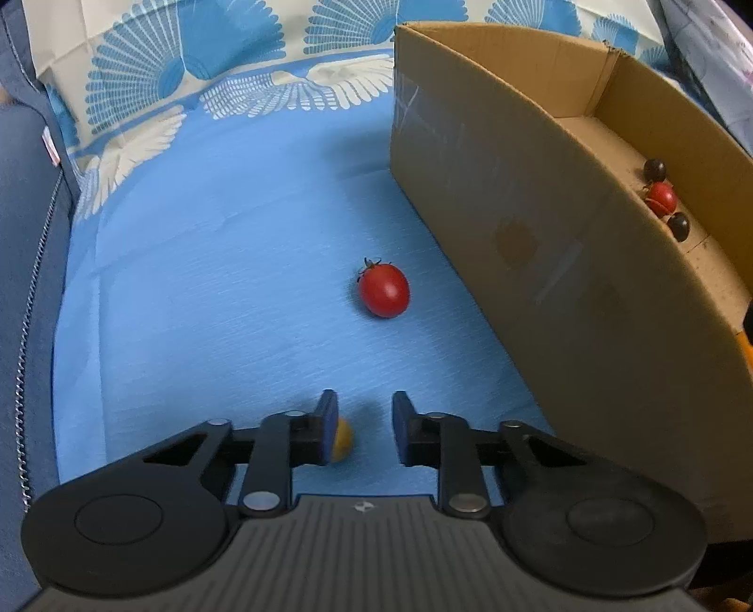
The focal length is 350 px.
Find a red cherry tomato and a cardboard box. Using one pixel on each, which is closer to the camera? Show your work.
Red cherry tomato: at (382, 285), depth ~ 21.0 cm
Cardboard box: at (524, 137), depth ~ 12.9 cm
Depths: 12.9 < 21.0
Closer to the camera: cardboard box
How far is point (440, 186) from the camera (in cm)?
21.3
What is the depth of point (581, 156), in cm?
10.6
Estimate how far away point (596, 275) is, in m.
0.121
